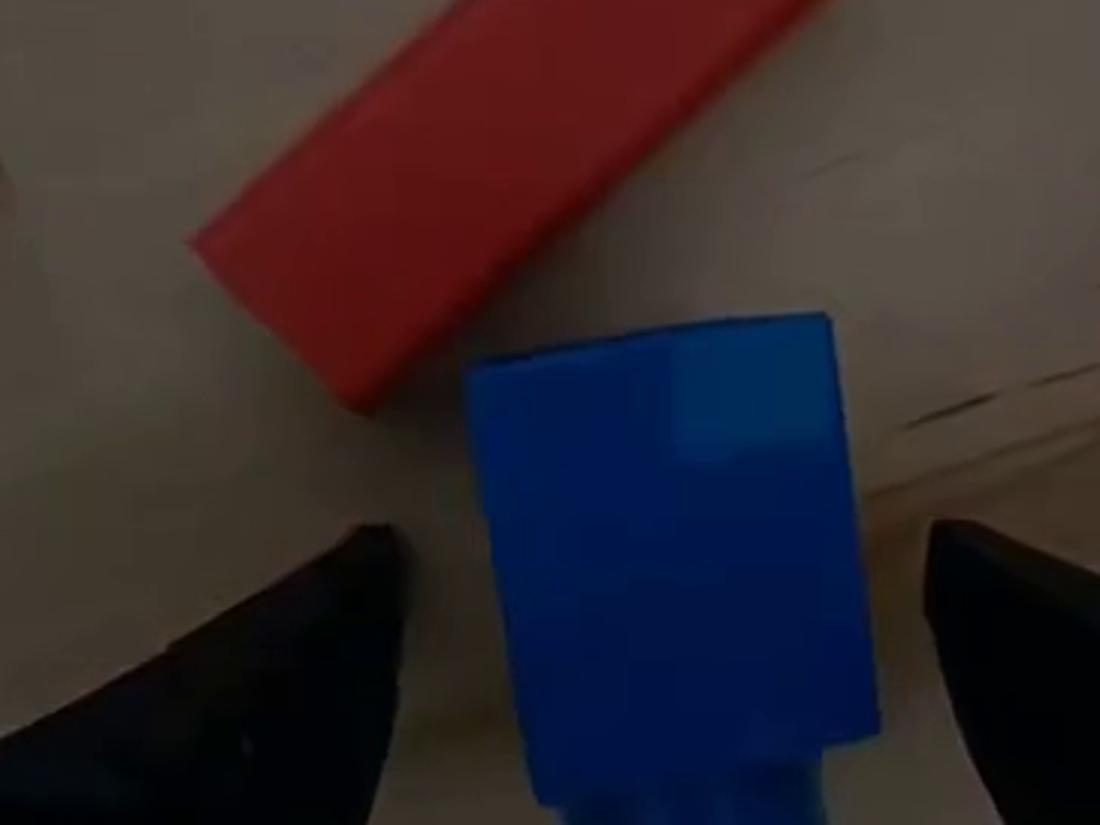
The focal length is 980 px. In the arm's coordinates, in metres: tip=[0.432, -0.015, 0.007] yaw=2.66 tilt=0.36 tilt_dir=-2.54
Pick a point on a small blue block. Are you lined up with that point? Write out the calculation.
Small blue block: pixel (657, 439)
Where the gripper would land: (677, 563)
Offset right in the image ≈ -0.009 m
Offset up in the image ≈ 0.015 m
Image right, in the arm's axes = (cos(yaw), sin(yaw)) = (cos(2.66), sin(2.66)) = (-0.886, 0.463)
Image up, in the arm's axes = (-sin(yaw), cos(yaw)) = (-0.463, -0.886)
Move = offset right * image right + offset up * image up = -0.009 * (-0.886, 0.463) + 0.015 * (-0.463, -0.886) = (0.001, -0.017) m
Target = tip + move = (0.432, -0.015) + (0.001, -0.017) = (0.433, -0.032) m
Length of the move = sqrt(0.001^2 + (-0.017)^2) = 0.017 m
Lined up (within 0.02 m)? 0.017 < 0.02, so yes
